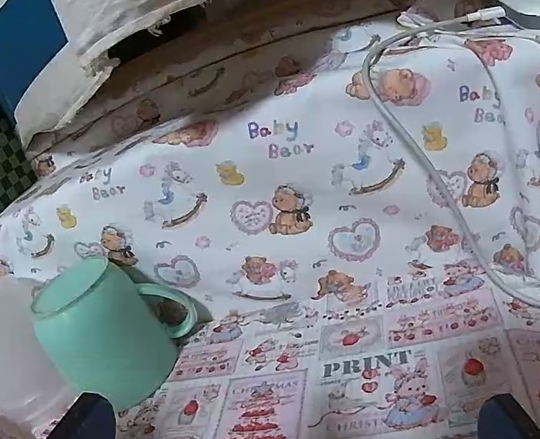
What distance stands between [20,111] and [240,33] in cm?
20.3

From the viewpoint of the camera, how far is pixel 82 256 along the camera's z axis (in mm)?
325

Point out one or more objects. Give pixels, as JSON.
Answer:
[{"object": "white cable", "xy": [440, 175]}]

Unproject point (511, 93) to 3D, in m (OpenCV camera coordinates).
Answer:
(0.143, -0.080, 0.226)

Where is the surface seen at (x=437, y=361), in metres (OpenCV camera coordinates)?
(0.094, 0.079, 0.224)

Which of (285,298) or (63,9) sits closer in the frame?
(63,9)

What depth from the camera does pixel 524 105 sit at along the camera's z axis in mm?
228

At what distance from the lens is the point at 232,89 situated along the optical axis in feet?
1.180

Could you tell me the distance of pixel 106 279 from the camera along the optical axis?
281 millimetres

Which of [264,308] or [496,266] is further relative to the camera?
[264,308]

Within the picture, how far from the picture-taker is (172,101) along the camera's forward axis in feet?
1.234

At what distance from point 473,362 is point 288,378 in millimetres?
112

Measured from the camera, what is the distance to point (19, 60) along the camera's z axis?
11.42 inches

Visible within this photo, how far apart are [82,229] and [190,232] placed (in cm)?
8.6

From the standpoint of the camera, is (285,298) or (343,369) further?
(285,298)

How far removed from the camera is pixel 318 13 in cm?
34.7

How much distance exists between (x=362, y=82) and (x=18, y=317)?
307 mm

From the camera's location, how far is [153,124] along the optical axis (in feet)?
1.257
